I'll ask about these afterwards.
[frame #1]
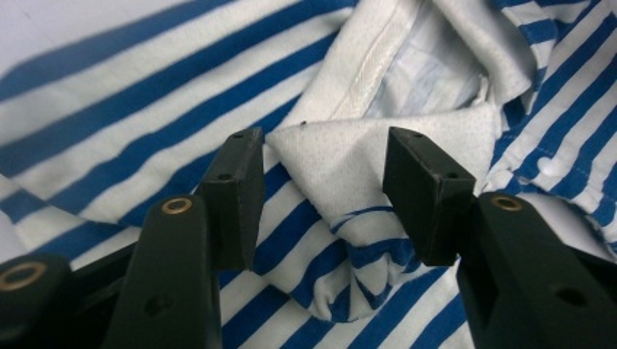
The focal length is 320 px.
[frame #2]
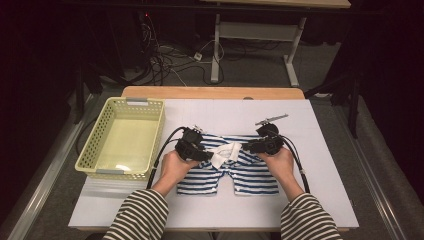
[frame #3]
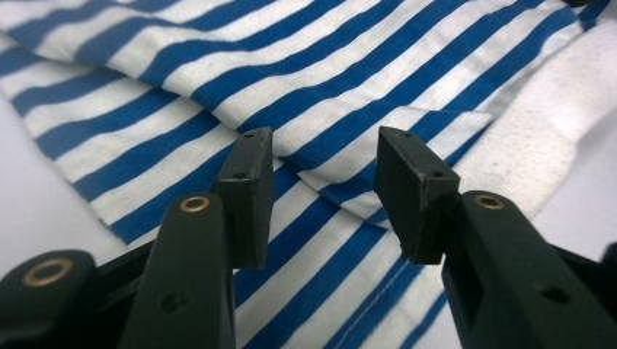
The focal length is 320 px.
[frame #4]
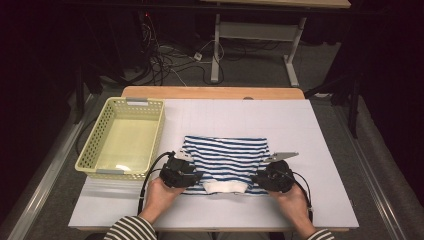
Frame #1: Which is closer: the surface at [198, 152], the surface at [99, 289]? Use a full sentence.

Comparing the surface at [198, 152] with the surface at [99, 289], the nearer to the camera is the surface at [99, 289].

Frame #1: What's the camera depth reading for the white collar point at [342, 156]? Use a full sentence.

The range from the camera to the white collar point at [342, 156] is 10.5 centimeters.

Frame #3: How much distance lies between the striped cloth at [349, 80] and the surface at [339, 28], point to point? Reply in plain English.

Straight-line distance, the striped cloth at [349, 80] to the surface at [339, 28]: 2.8 centimeters.

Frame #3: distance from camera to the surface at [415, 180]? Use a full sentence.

From where the picture was taken, the surface at [415, 180] is about 7.9 centimeters away.

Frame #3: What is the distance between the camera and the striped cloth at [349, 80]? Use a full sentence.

Relative to the camera, the striped cloth at [349, 80] sits at a depth of 14.6 centimeters.

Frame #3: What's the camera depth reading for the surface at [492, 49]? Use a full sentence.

Seen from the camera, the surface at [492, 49] lies at a depth of 16.3 centimeters.

